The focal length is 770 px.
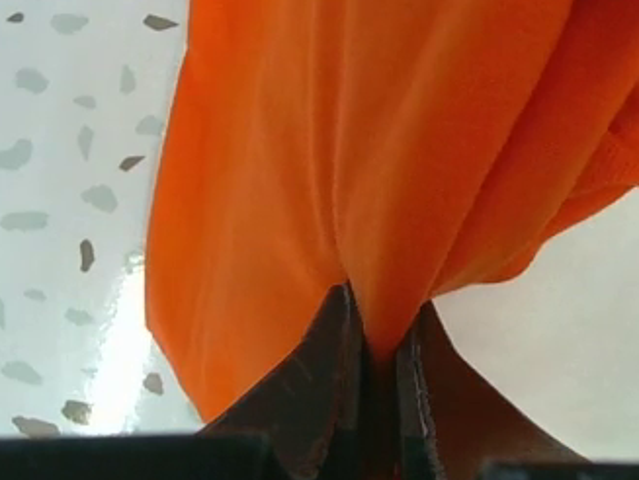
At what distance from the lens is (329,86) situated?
0.446ft

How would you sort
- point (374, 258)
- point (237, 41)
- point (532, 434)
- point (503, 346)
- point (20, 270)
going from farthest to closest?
1. point (20, 270)
2. point (503, 346)
3. point (237, 41)
4. point (374, 258)
5. point (532, 434)

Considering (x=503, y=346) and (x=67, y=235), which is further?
(x=67, y=235)

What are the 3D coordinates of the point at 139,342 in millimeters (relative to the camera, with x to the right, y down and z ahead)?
(-78, 45, 346)

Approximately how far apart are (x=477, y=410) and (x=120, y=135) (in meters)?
0.259

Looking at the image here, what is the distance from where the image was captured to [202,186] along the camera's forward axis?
28.3cm

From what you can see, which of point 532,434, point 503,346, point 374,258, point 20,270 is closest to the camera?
point 532,434

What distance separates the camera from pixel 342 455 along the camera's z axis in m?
0.075

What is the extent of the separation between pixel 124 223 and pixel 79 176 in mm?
26

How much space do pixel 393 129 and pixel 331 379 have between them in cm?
4.1

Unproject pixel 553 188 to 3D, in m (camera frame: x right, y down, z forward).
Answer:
(0.037, -0.008, 0.118)

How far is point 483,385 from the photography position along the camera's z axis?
9.5cm

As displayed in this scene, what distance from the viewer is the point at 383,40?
0.123 m

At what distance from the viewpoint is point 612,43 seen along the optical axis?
0.115 meters

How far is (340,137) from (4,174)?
0.767 feet

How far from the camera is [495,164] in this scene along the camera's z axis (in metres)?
0.115

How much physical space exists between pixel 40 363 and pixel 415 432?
30.1 cm

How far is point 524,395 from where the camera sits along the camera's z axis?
29.2 centimetres

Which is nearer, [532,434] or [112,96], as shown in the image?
[532,434]

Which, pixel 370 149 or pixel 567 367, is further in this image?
pixel 567 367

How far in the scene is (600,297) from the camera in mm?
288

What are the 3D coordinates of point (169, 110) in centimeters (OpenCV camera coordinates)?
(-6.0, -5.2, 31.5)
